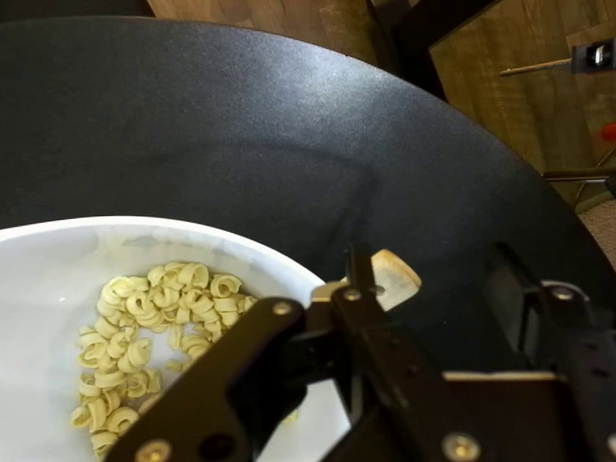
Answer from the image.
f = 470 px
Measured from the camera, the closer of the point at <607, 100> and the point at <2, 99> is the point at <2, 99>.
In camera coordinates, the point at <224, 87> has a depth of 384 mm.
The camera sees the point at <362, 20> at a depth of 1127 mm.
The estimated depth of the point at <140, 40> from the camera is 373 mm.
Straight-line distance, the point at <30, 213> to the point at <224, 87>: 177 mm.
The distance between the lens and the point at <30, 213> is 380 mm.
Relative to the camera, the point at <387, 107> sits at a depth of 401 mm.
